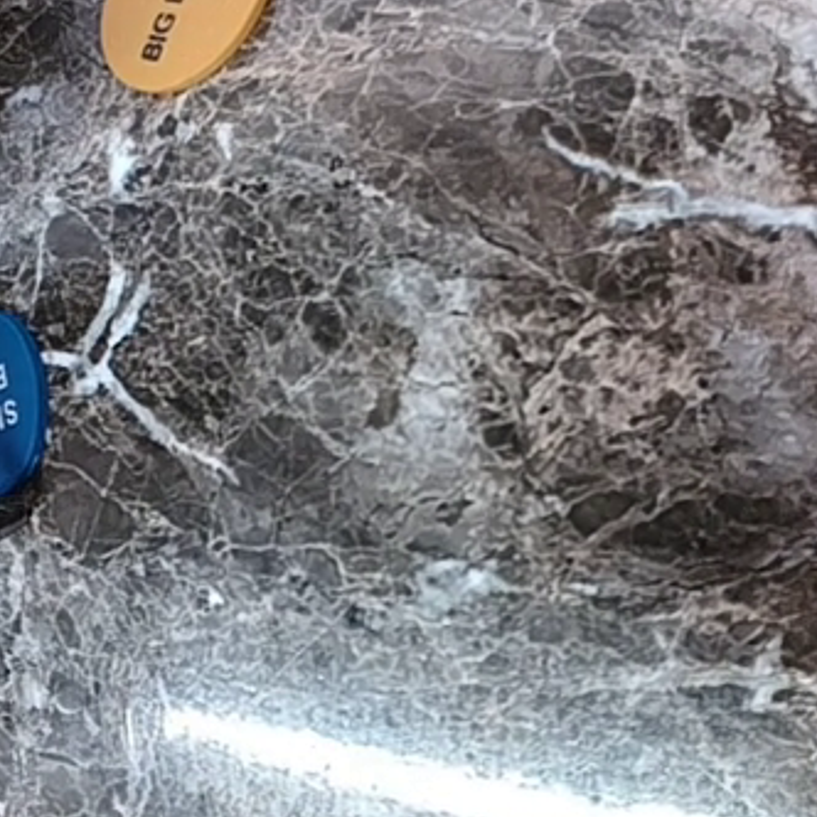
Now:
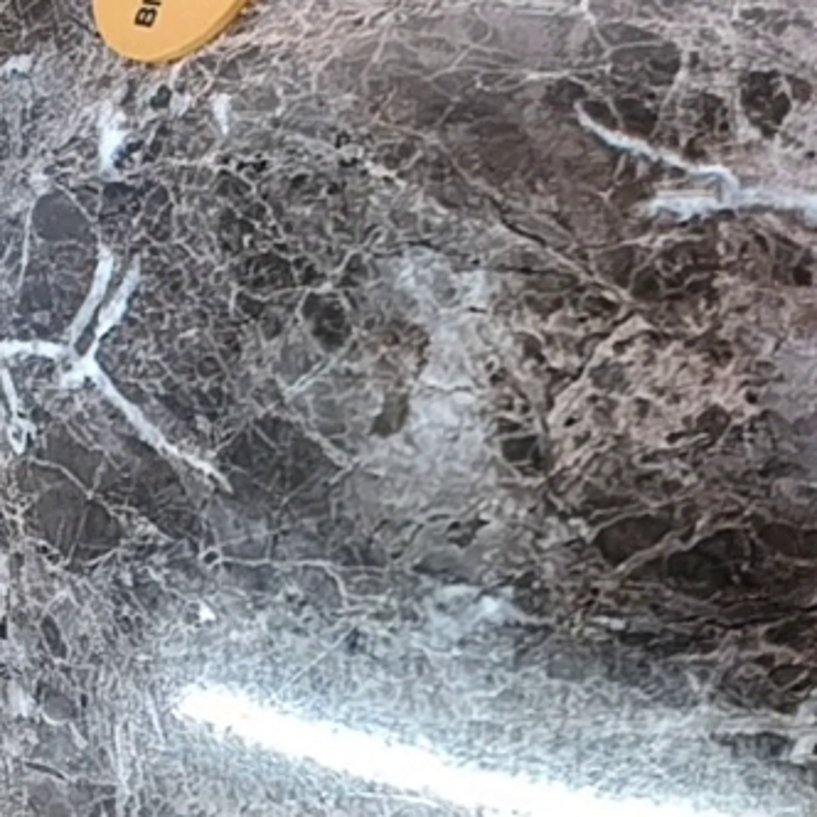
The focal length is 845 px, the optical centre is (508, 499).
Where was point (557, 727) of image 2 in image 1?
[539, 686]
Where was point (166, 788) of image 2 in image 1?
[176, 767]
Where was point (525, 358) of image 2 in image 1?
[502, 354]
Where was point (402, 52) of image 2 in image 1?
[388, 85]
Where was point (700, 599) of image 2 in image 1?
[663, 564]
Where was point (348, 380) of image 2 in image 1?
[344, 379]
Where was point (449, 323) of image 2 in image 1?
[434, 326]
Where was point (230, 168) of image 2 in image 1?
[233, 190]
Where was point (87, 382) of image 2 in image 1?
[100, 388]
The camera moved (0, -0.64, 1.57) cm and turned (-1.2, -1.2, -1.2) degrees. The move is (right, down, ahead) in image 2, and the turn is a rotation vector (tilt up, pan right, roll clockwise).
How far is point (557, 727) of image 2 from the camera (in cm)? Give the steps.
Same point in image 1: (539, 686)
Lens distortion: small
Without the rotation = (539, 686) rotated by (1.2, 1.2, 1.2) degrees = (553, 668)
Shift in y = 668 − 727 = -59 px
Pixels from centre = 668 − 499 = 169 px
Depth = (focal length × move down − pixels from centre × move ahead) / shift = (845 × (-0.64) − 169 × 1.57) / (-59) = (-540.8 − 265.33) / (-59) = -806.13 / (-59) = 13.7 cm
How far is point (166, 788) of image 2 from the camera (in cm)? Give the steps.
Same point in image 1: (176, 767)
Lens distortion: too large to triangulate
Depth ≈ 17.0 cm
